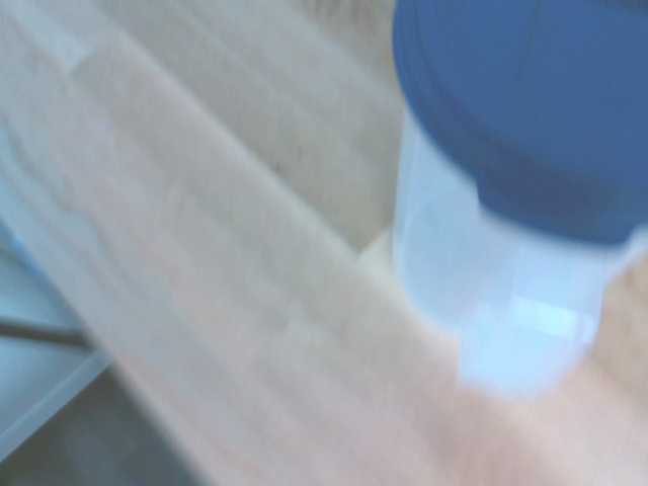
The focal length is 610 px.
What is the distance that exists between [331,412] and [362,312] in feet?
0.198

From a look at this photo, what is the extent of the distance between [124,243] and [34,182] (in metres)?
0.077

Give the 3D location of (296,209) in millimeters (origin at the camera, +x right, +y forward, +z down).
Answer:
(-19, 391, -18)

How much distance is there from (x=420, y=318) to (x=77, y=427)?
4.079 ft

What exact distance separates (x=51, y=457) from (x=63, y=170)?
3.858 ft

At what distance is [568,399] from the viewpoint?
1.133 feet

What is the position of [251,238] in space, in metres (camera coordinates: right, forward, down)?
(-0.046, 0.387, 0.001)

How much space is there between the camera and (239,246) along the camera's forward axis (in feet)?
1.264

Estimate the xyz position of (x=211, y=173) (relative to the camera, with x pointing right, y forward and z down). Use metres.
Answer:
(-0.075, 0.403, -0.042)

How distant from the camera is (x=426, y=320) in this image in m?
0.364

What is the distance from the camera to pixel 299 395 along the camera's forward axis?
1.157 ft

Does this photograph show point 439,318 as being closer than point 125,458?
Yes

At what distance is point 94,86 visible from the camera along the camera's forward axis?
0.430m

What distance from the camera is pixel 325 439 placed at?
344 mm

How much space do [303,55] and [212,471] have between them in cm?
27.4

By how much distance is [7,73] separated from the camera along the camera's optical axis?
438 mm

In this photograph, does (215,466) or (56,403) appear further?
(56,403)

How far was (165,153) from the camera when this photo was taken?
41.0 centimetres

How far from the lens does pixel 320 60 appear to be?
42.6cm

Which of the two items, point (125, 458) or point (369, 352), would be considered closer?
point (369, 352)

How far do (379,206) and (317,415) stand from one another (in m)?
0.133
